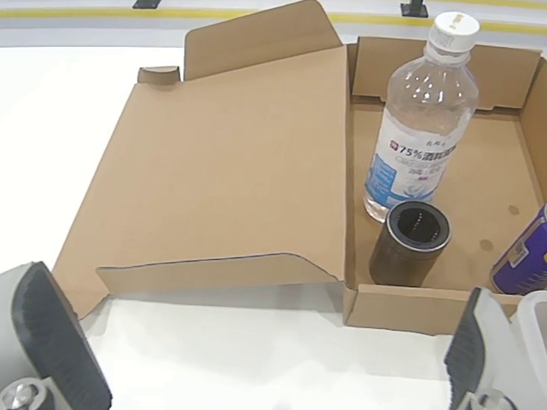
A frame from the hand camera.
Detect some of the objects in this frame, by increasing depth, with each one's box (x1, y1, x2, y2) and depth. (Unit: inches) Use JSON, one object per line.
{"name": "clear plastic bottle", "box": [364, 12, 480, 222], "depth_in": 11.3}
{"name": "black cylindrical cup", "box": [370, 201, 451, 287], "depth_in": 13.4}

